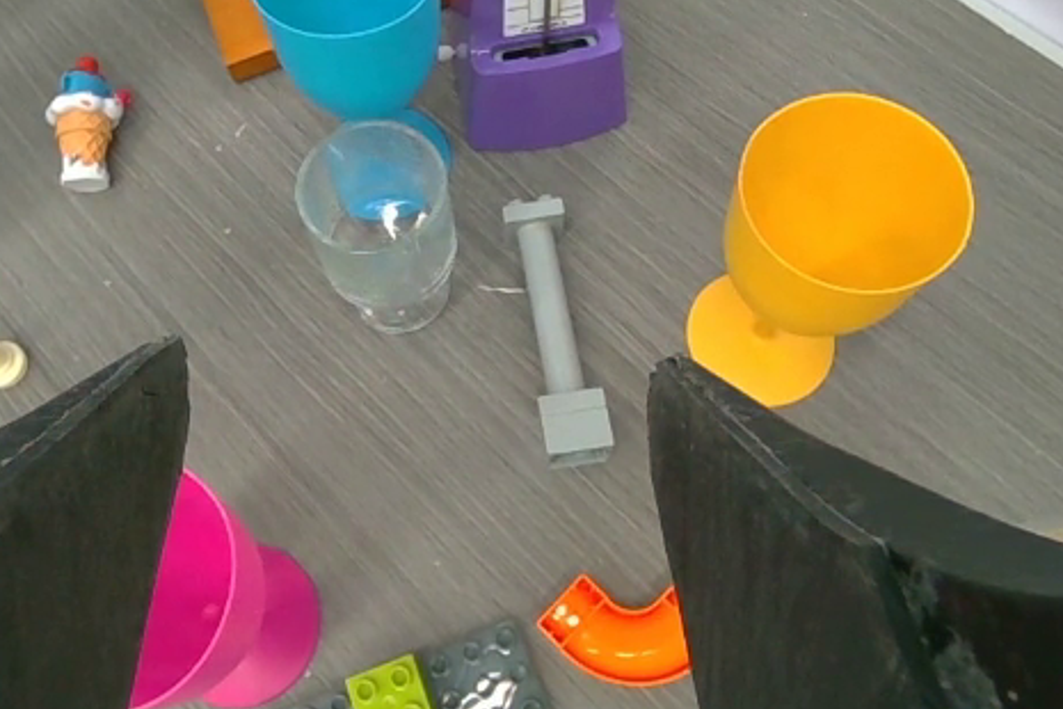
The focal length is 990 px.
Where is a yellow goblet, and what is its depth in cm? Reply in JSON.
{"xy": [849, 213], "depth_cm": 42.5}
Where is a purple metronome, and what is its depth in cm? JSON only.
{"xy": [533, 8], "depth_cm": 50.4}
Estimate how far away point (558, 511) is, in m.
0.485
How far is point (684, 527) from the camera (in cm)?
12.5
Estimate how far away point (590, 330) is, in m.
0.523
